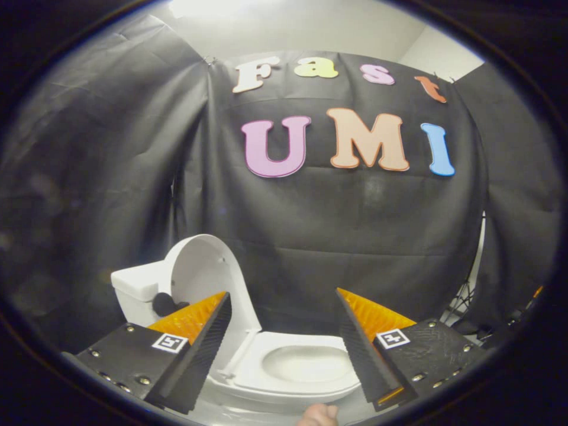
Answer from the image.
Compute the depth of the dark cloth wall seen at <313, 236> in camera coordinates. 796 mm
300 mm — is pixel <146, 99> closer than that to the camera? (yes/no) no
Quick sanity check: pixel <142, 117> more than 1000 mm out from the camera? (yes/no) no
